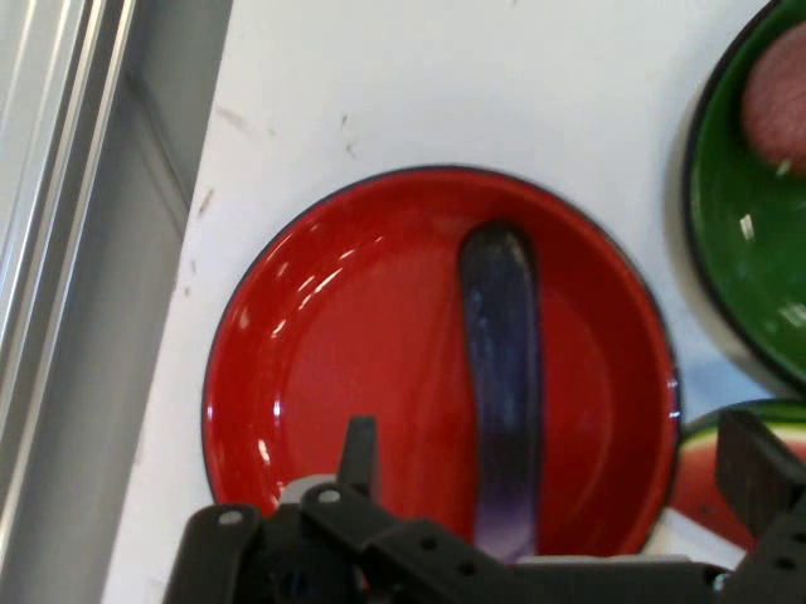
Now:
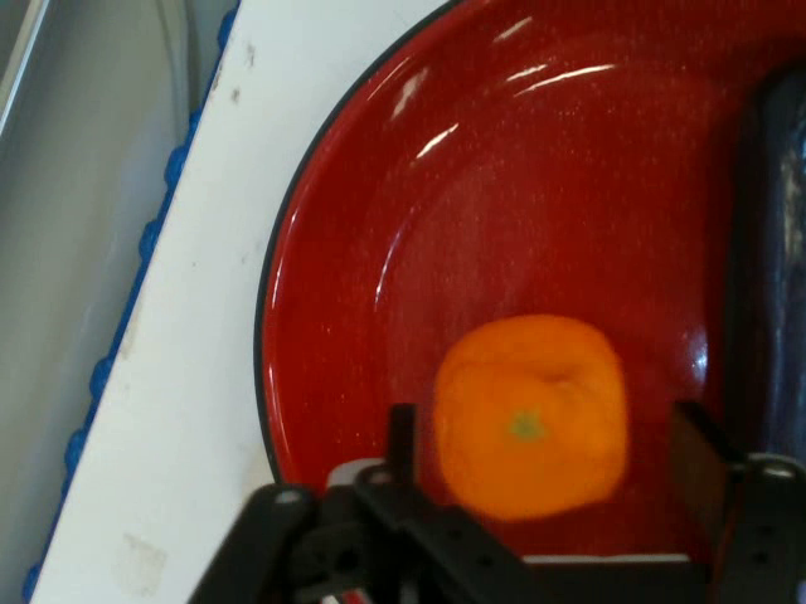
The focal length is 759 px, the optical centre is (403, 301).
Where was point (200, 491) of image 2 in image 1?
hidden
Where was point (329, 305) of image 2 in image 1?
[250, 411]
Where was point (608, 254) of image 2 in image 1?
[410, 354]
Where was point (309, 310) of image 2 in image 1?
[237, 416]
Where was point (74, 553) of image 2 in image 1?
[119, 597]
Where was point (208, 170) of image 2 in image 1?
[175, 339]
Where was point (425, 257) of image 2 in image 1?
[305, 372]
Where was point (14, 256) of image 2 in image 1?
[79, 410]
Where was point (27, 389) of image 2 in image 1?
[99, 510]
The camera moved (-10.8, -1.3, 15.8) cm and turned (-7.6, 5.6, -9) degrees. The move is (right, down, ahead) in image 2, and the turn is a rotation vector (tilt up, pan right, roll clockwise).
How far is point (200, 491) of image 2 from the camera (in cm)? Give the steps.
In image 1: hidden, so can't triangulate
Depth ≈ 28.5 cm
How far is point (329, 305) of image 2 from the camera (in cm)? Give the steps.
In image 1: (250, 411)
Lens distortion: small
Corrected for the turn = (250, 411) rotated by (7.6, -5.6, 9) degrees = (165, 280)
Disparity in x = 165 − 329 = -164 px
Pixels from centre = 165 − 403 = -238 px
Depth = (focal length × move right − pixels from centre × move ahead) ÷ disparity = (759 × (-10.8) − (-238) × 15.8) ÷ (-164) = (-8197.2 − (-3760.4)) ÷ (-164) = -4436.8 ÷ (-164) = 27.1 cm
